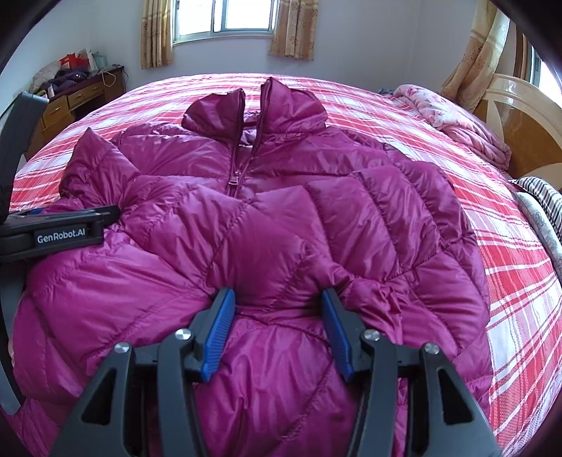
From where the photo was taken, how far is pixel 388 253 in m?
0.12

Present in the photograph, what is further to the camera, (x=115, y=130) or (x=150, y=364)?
(x=115, y=130)

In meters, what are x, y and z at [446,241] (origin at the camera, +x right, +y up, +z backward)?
(0.128, -0.001, -0.122)

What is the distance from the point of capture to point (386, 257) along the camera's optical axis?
4.80 inches

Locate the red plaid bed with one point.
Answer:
[509,281]

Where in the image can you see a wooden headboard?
(527,133)

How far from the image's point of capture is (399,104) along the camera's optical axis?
0.72m

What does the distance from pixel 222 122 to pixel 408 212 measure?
20.4 centimetres

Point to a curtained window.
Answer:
(224, 17)

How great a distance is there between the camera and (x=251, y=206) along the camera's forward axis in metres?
0.13

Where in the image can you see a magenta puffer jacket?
(281, 196)

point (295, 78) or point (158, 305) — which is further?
point (295, 78)

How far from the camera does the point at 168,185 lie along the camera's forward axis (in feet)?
0.48

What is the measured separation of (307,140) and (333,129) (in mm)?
54

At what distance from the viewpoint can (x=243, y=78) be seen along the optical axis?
71.5cm

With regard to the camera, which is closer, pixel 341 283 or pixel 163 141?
pixel 341 283

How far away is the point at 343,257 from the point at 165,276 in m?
0.10

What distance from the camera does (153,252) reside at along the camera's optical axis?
112 millimetres

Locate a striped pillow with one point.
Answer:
(541,196)

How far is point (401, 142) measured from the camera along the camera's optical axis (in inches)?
12.96

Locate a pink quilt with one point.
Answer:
(456, 123)

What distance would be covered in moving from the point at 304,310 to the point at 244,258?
0.04m

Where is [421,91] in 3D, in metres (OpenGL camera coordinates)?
(0.650, 0.657, -0.612)
